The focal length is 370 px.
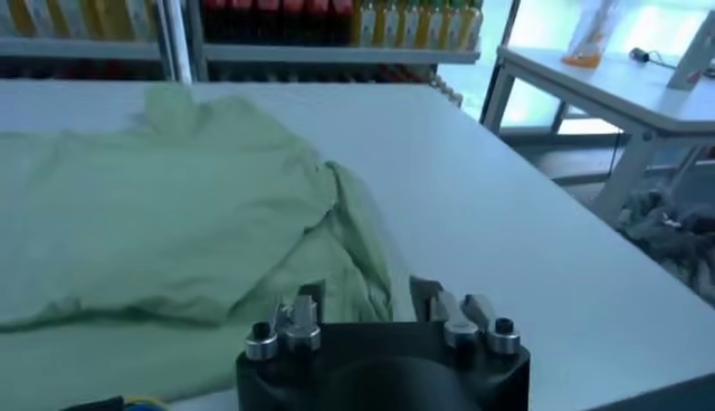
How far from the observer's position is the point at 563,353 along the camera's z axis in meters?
0.25

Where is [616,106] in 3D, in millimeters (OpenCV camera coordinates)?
(535, -219, 774)

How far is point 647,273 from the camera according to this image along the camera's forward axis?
0.32 meters

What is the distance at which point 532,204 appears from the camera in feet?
1.30

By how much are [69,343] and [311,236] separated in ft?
0.57

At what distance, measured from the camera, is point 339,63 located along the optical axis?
135.5 centimetres

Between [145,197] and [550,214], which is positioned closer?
[145,197]

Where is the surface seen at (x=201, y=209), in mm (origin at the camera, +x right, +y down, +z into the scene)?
(-142, -1, 328)

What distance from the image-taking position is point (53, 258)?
26.5cm

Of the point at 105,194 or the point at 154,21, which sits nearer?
the point at 105,194

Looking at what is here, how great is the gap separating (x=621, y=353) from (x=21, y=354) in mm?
378

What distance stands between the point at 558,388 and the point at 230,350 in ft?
0.67

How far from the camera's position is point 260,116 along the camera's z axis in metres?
0.50

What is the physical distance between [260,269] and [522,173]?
338mm

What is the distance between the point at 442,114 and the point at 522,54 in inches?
24.34

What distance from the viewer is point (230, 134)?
0.45 meters

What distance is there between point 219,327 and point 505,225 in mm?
270

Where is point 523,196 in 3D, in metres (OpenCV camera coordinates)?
(0.180, -0.016, 0.411)

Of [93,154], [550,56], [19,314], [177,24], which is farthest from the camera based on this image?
[550,56]

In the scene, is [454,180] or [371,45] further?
[371,45]

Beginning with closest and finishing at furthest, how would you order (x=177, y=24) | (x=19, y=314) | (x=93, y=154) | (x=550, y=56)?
(x=19, y=314), (x=93, y=154), (x=177, y=24), (x=550, y=56)

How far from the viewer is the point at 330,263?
0.29 m

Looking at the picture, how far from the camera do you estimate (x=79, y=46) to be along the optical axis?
0.93 m
